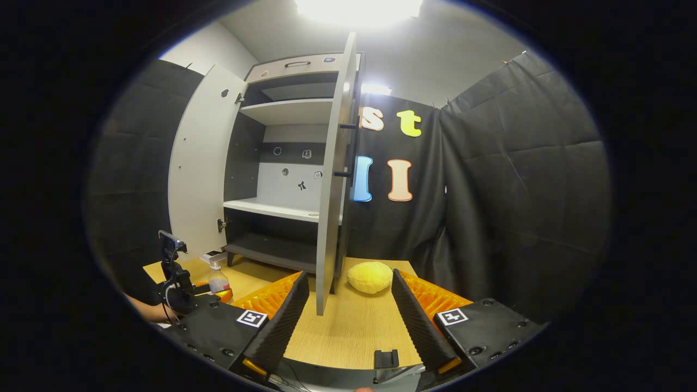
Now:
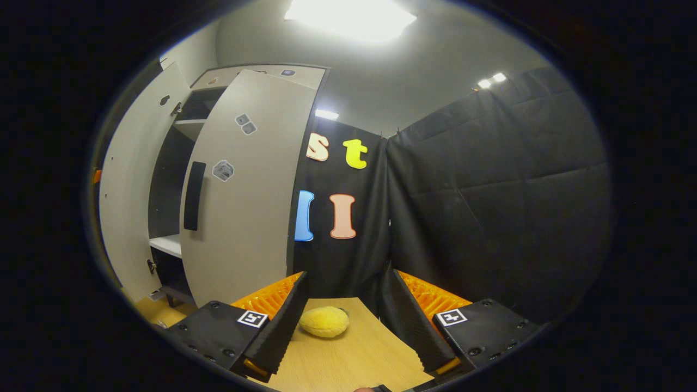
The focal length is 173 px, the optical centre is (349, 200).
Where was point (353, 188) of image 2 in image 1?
[410, 153]
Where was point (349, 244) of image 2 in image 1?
[406, 206]
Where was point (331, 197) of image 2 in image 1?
[388, 162]
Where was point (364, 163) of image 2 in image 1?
[418, 131]
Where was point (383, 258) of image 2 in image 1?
[437, 222]
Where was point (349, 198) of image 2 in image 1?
[406, 163]
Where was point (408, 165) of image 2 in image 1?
[460, 132]
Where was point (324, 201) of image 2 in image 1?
[382, 166]
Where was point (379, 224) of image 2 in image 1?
[435, 187]
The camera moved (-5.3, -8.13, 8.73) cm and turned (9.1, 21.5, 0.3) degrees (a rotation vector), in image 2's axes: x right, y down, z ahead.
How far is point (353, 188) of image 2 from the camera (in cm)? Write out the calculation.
In image 1: (410, 153)
Lens distortion: too large to triangulate
Depth by eye ≈ 111.5 cm
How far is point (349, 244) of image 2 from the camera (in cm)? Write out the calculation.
In image 1: (406, 206)
Lens distortion: too large to triangulate
Depth by eye ≈ 104.5 cm
